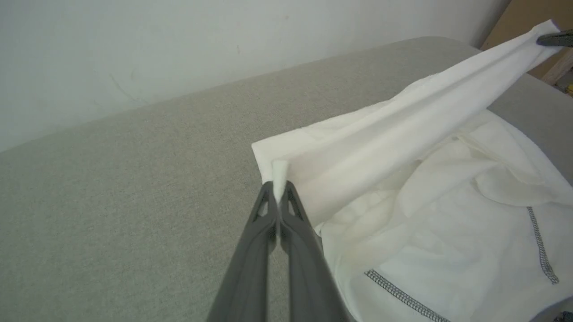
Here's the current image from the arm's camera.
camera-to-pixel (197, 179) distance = 0.245 m
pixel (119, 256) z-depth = 0.196 m
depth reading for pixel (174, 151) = 0.274 m
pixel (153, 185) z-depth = 0.242 m
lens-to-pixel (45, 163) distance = 0.266 m
